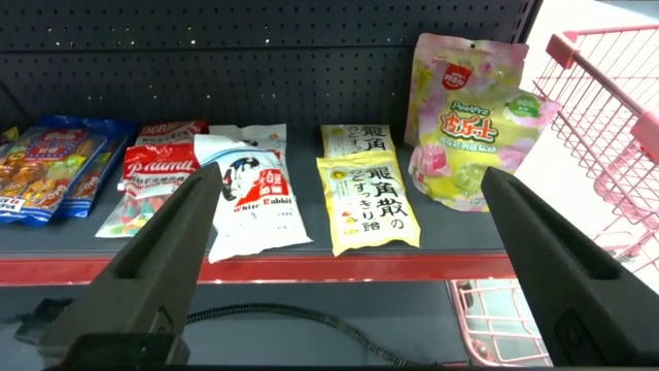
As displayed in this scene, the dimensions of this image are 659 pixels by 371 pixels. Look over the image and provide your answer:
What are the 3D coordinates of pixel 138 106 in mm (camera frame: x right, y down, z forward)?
(-331, -149, 586)

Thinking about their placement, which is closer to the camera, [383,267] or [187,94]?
[383,267]

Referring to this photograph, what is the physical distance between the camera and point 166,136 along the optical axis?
572mm

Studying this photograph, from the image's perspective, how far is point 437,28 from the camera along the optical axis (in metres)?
0.506

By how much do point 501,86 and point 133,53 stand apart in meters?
0.537

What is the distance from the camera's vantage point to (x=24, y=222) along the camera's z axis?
1.498ft

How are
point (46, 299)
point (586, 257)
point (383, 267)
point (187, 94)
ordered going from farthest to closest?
point (46, 299), point (187, 94), point (383, 267), point (586, 257)

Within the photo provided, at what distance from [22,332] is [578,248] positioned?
3.147 feet

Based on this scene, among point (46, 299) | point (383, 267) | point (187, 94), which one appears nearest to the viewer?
point (383, 267)

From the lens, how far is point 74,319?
0.069 metres

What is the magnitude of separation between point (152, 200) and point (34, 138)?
270 millimetres

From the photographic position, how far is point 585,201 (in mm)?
453

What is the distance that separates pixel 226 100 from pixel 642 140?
561 mm

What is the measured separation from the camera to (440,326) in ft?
2.421

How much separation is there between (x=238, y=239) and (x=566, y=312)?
380 millimetres

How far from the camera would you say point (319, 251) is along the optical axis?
44.2cm

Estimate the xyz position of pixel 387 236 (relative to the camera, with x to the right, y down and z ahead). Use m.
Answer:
(0.077, 0.058, 0.443)

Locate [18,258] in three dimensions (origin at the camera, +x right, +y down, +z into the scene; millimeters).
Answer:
(-409, 86, 444)

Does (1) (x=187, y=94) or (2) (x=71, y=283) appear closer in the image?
(2) (x=71, y=283)

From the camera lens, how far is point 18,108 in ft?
1.915

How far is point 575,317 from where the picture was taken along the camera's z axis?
81 millimetres

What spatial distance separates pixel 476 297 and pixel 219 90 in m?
0.700

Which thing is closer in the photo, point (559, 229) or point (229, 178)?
point (559, 229)
